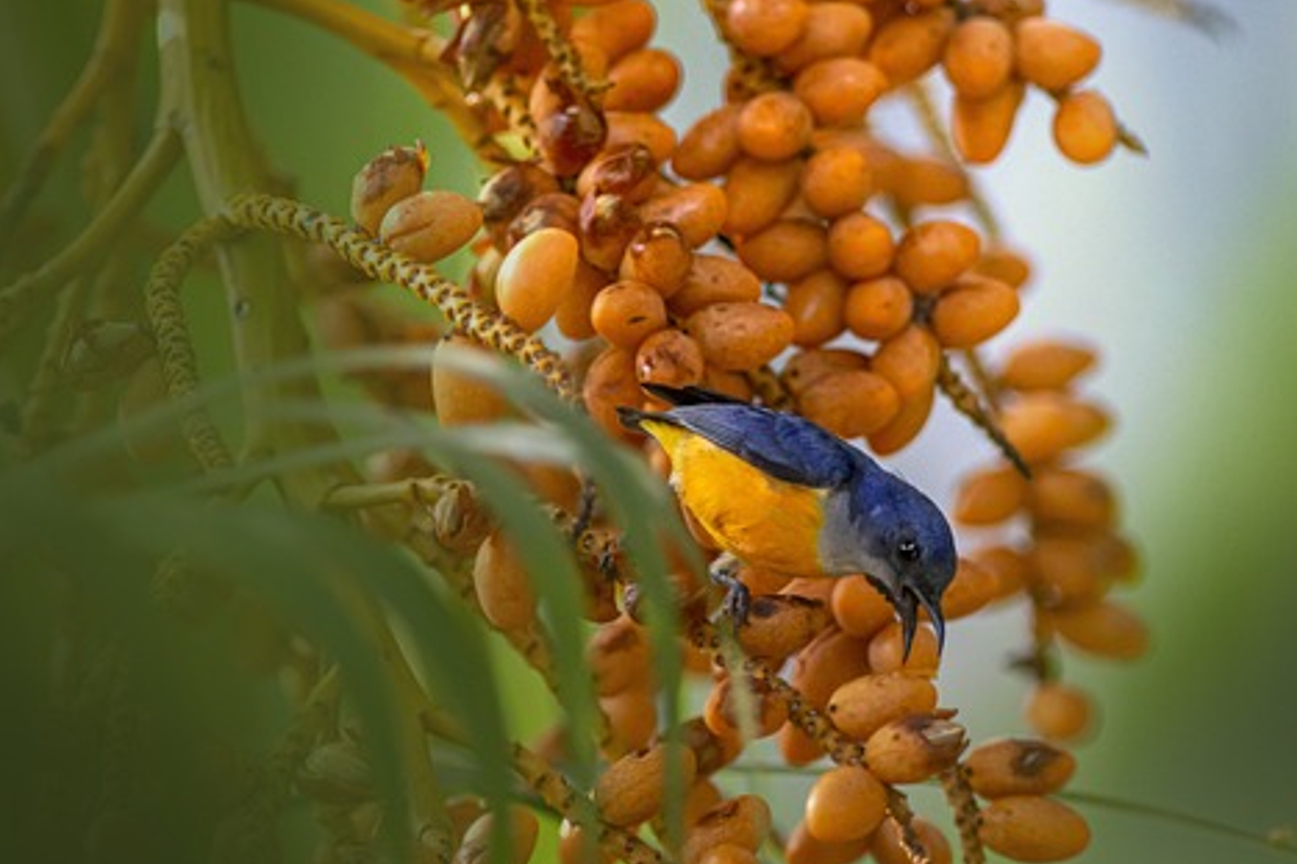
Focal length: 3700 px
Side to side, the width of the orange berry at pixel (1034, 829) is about 13 millimetres.
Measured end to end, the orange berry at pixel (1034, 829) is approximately 21 millimetres.
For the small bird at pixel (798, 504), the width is 41 millimetres.
